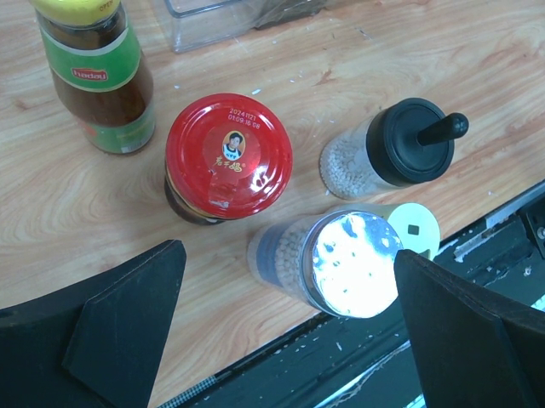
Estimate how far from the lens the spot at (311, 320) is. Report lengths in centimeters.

33.8 cm.

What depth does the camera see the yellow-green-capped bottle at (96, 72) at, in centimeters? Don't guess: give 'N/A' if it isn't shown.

16.9 cm.

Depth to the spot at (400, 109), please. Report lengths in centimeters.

25.3 cm.

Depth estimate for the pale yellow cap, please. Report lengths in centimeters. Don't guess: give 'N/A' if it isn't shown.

25.1 cm.

